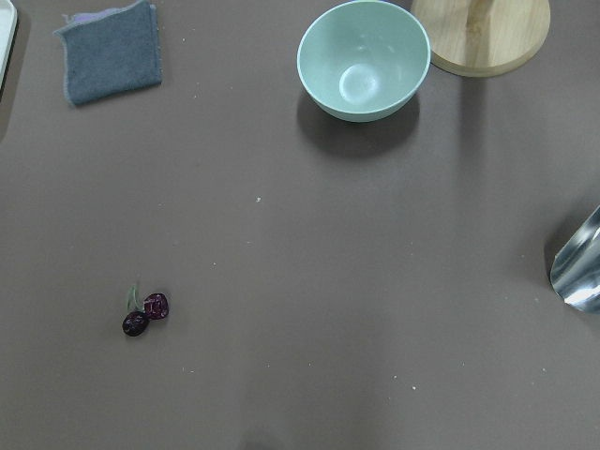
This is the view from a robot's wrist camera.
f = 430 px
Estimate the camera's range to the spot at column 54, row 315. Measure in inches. The camera is 18.9 in from the spot at column 54, row 315.
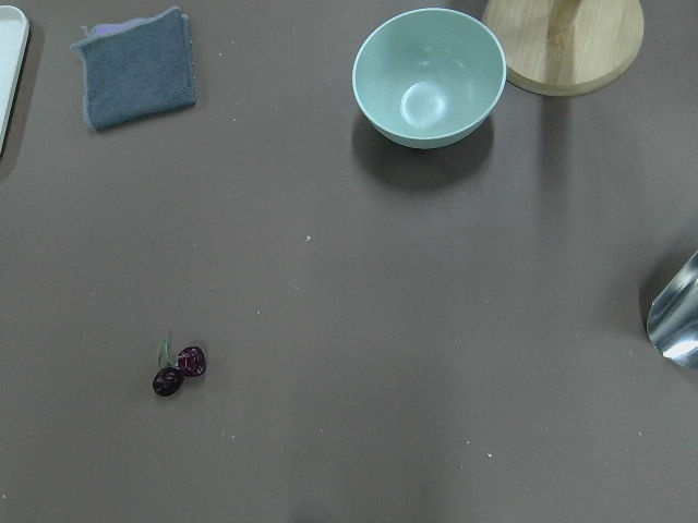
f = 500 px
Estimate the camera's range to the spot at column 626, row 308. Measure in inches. The camera is 16.7 in from the spot at column 626, row 308.
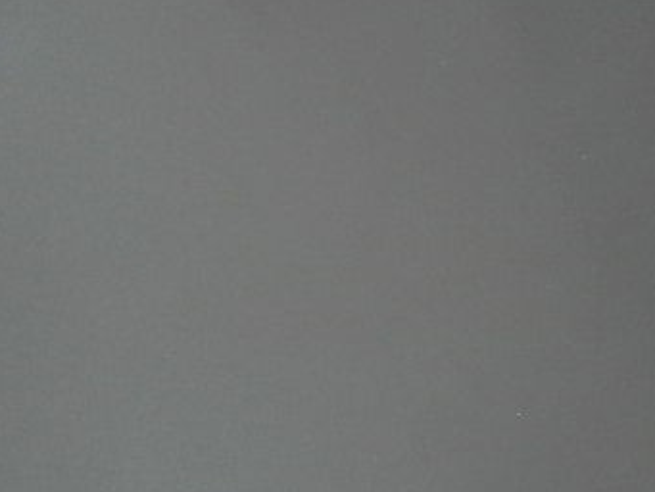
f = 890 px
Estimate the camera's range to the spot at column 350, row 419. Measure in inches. The camera is 14.8 in from the spot at column 350, row 419.
